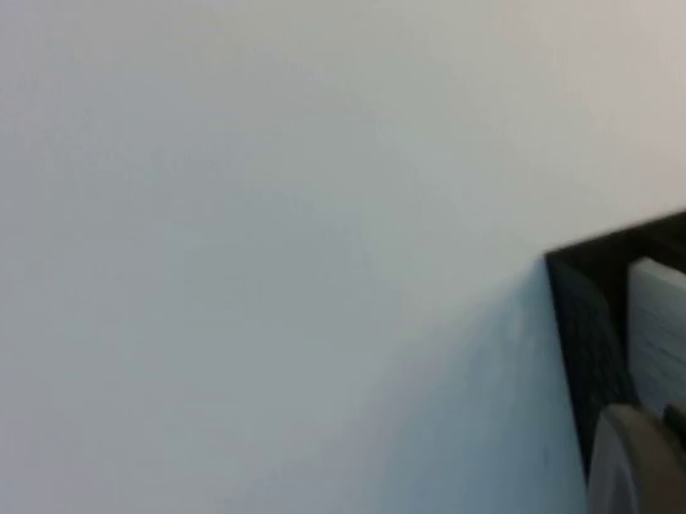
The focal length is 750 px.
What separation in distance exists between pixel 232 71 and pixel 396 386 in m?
0.289

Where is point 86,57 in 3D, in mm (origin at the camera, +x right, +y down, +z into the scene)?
(-179, -140, 537)

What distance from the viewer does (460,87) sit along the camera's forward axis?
599 mm

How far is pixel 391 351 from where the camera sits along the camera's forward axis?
2.073 feet

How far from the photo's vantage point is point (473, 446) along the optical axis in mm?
669

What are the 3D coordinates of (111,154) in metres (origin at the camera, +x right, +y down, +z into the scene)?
(-0.167, -0.074, 0.552)

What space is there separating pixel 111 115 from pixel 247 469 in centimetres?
30.1

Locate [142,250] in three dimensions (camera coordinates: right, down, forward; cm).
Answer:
(-15.0, -0.5, 56.9)

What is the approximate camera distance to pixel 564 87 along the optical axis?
620 mm

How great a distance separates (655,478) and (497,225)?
1.822 ft

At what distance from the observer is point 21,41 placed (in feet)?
1.731

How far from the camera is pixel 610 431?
103mm

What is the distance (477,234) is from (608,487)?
532 millimetres

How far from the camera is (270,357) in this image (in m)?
0.608

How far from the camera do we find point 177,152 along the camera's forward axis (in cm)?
56.1

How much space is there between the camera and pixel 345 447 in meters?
0.639

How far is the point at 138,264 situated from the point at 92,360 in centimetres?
8.2

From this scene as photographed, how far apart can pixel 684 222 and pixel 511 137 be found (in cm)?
18.0
